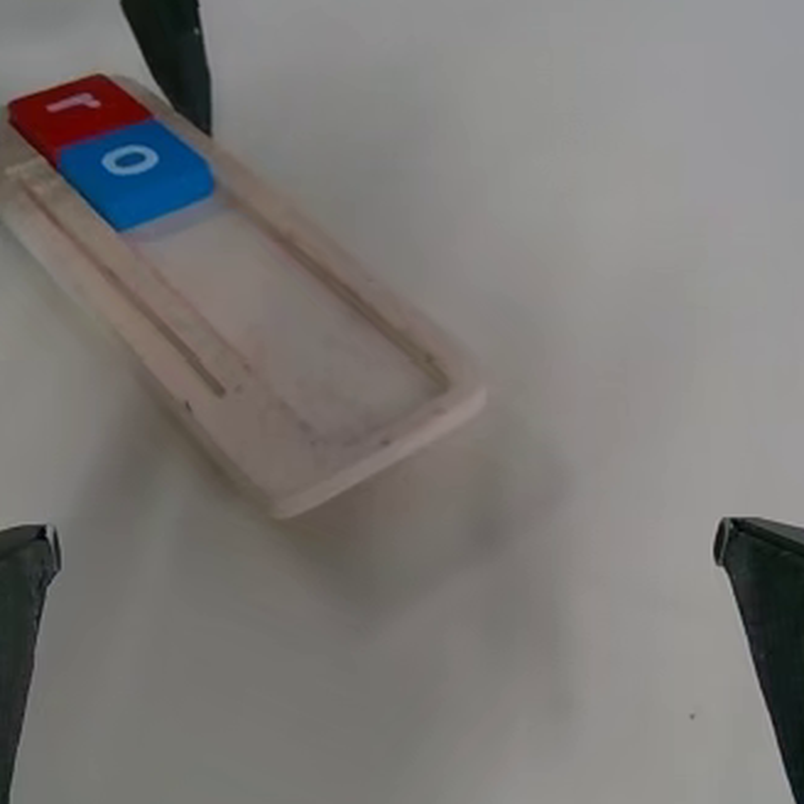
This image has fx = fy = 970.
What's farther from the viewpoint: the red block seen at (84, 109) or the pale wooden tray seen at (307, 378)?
red block
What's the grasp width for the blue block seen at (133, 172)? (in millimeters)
34
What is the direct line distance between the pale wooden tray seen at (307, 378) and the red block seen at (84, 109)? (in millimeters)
125
